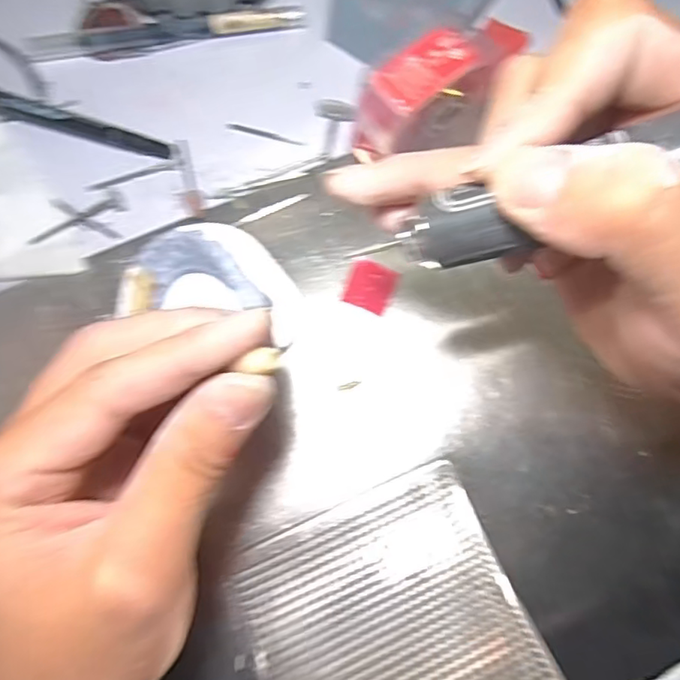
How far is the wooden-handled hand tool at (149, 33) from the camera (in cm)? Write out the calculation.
Edges: (29, 53), (305, 17)
Physical size across the view ≈ 14.3 cm
Size in pixels = √((305 - 29)² + (53 - 17)²) = 278 px
Focal length ≈ 580 px
Distance = focal length · physical size / size in pixels = 580 · 14.3 / 278 = 29.8 cm
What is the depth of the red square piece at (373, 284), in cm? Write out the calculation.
Edges: (346, 277), (393, 295)
Physical size across the view ≈ 2.3 cm
Size in pixels = √((393 - 346)² + (295 - 277)²) = 50 px
Distance = focal length · physical size / size in pixels = 580 · 2.3 / 50 = 26.7 cm
